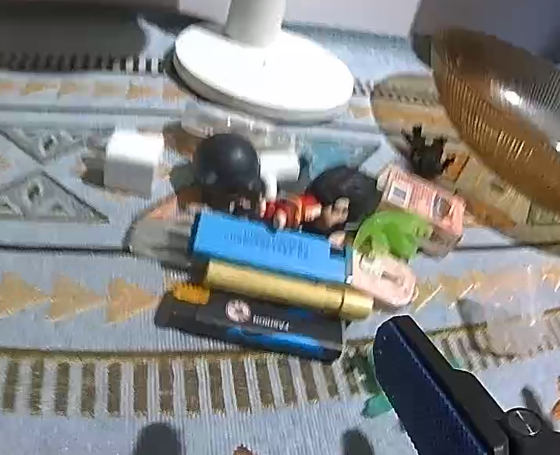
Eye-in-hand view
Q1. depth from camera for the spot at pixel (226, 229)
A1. About 229 millimetres.

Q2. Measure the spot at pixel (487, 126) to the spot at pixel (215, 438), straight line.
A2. About 276 millimetres.

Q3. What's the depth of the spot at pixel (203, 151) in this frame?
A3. About 260 millimetres.

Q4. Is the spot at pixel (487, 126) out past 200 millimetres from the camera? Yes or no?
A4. Yes.

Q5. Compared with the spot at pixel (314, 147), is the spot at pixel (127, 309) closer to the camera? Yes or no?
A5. Yes.

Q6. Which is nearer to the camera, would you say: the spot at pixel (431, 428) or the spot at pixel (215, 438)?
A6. The spot at pixel (431, 428).

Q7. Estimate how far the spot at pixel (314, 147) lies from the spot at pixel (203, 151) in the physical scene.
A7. About 72 millimetres.

